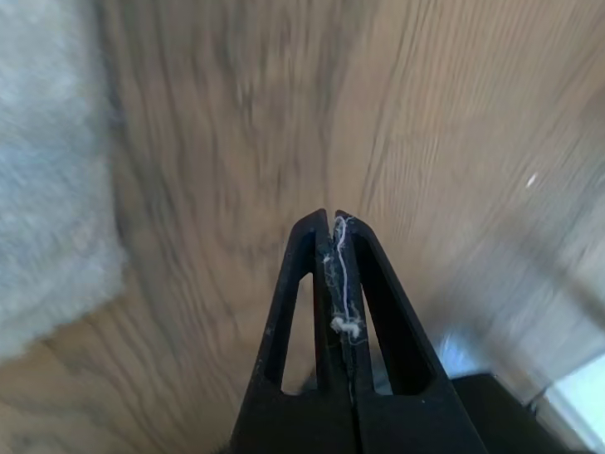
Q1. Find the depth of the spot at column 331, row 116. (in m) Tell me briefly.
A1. 0.285 m.

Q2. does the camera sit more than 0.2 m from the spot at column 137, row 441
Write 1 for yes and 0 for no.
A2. 1

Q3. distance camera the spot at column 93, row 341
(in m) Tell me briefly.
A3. Maybe 0.310 m.

